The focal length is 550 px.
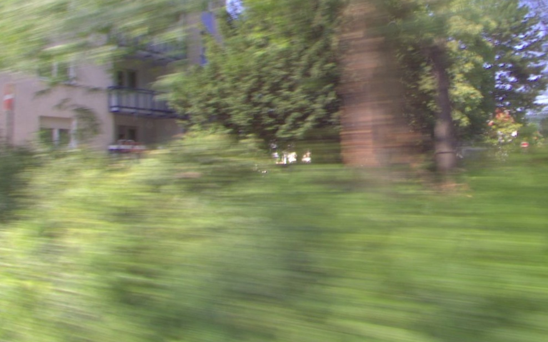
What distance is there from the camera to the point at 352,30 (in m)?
4.47

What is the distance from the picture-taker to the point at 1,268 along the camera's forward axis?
4.47m

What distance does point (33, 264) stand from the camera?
399 cm

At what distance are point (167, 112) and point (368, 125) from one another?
24.7 metres

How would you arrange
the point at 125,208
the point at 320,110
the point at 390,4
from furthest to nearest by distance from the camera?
the point at 320,110
the point at 125,208
the point at 390,4

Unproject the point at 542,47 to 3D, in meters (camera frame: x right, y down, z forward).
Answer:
(7.88, -3.49, 15.13)

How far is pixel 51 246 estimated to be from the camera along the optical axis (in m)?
4.21

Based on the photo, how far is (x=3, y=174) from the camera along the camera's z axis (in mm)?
6879

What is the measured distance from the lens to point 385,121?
14.4 ft

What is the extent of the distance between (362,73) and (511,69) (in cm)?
210

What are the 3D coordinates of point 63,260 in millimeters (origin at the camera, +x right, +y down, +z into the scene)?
(-1449, 603, 4058)

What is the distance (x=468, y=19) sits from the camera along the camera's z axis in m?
1.75

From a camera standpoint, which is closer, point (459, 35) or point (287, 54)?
point (459, 35)

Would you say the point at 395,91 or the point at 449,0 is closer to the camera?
the point at 449,0

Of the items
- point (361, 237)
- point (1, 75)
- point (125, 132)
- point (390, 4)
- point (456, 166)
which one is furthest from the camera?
point (125, 132)

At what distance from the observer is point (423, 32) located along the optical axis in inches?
83.6

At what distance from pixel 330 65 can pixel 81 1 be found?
19520 millimetres

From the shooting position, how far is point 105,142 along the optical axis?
26234 mm

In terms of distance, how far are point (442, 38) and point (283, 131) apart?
66.7 ft

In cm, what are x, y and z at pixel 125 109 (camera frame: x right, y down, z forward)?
(-675, -274, 2640)

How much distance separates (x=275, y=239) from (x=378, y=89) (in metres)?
1.99

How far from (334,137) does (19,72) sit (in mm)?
18739

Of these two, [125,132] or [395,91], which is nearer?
[395,91]
